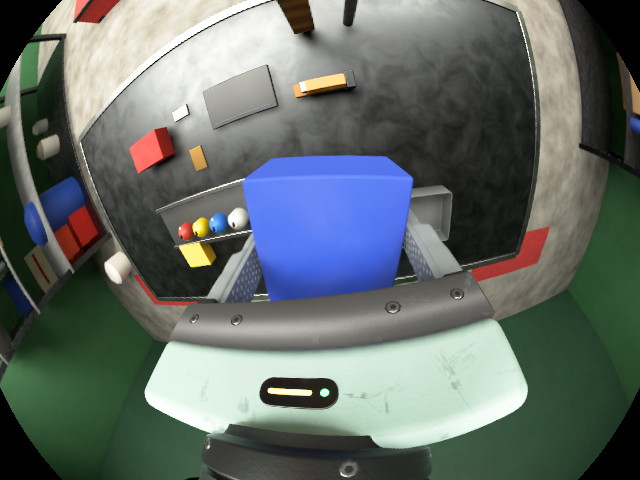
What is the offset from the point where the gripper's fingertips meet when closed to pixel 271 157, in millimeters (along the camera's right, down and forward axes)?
(-114, -176, 286)

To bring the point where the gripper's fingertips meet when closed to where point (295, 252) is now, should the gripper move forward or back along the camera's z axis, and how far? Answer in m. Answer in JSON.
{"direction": "back", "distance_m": 0.026}

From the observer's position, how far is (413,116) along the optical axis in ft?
1.204

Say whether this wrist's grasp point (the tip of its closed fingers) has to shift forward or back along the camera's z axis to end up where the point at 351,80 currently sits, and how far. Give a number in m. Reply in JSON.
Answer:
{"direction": "forward", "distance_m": 0.159}

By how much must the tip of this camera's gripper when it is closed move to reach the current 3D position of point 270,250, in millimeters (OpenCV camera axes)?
(-37, 14, -26)

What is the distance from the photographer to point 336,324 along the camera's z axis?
56 millimetres

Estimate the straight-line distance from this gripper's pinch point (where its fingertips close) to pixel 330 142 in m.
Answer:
0.329

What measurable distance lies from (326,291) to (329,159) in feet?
0.295

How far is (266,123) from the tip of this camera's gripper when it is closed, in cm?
36.5

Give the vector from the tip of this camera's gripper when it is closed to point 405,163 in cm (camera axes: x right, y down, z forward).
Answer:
(18.3, -16.3, 27.3)

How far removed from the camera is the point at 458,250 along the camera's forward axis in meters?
0.538

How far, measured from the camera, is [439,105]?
344 millimetres

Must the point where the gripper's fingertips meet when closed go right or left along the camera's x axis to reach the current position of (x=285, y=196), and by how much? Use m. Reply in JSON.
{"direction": "left", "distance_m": 0.025}

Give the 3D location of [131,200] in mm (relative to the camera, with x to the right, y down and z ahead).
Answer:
(-634, -133, 507)

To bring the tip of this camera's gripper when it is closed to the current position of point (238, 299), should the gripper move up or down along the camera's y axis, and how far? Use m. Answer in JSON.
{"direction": "down", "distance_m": 0.039}

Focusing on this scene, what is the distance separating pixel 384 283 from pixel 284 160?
0.109 meters

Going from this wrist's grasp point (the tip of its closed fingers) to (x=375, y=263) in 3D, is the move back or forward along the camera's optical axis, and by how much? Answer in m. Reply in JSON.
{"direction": "back", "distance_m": 0.025}

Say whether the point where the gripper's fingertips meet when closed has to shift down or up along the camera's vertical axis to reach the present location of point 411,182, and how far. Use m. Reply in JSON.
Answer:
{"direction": "up", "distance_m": 0.022}

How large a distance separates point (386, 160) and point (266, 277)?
11.4 centimetres

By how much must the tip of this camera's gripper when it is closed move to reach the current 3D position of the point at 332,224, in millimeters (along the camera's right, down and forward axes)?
(0, -1, -37)
